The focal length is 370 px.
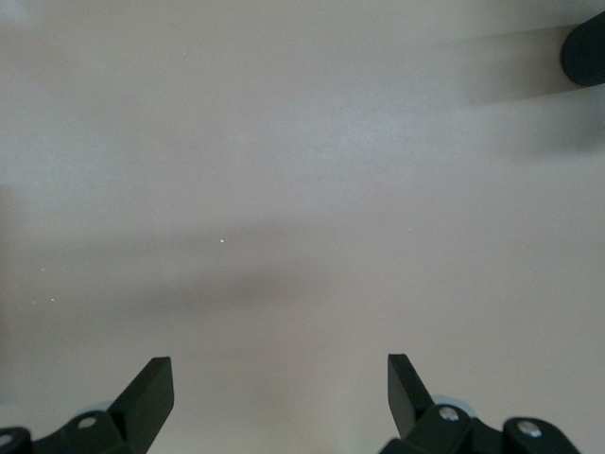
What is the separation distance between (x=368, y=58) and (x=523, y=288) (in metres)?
0.46

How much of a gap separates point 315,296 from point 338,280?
0.160 ft

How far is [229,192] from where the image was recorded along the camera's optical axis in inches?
23.57

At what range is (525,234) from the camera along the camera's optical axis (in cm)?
60.4

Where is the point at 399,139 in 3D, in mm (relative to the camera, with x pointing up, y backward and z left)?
(142, -584, -151)

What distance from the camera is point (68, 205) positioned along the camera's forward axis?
0.60 m

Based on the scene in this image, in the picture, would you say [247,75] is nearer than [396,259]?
Yes

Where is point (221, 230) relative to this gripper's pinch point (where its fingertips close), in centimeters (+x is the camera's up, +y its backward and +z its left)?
(5.7, -44.4, 12.7)

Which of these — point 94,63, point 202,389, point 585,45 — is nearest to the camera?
point 585,45

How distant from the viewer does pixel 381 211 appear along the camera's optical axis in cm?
60.1

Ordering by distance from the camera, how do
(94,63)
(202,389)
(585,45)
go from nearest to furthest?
(585,45)
(94,63)
(202,389)

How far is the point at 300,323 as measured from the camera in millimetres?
630

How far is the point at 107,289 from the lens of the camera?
0.62 meters

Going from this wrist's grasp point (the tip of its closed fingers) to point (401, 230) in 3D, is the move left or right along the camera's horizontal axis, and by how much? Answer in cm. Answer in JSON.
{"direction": "right", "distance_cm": 17.0}

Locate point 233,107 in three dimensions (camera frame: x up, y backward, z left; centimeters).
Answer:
(19.2, -57.9, 11.4)

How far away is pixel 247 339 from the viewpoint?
2.083ft

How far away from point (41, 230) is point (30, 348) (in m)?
0.22

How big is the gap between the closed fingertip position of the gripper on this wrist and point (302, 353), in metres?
0.50

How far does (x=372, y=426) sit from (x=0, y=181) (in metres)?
0.76

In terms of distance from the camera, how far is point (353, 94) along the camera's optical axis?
0.57m

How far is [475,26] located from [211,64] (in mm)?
412

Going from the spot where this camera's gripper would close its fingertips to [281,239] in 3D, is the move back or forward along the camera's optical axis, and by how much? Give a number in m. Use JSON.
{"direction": "forward", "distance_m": 0.445}

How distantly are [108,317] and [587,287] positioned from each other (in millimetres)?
824

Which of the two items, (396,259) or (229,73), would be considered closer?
(229,73)

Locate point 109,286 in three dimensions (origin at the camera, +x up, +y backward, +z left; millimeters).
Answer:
(-99, -623, 335)

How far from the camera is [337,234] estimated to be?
60.7cm

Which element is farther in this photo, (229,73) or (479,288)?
(479,288)
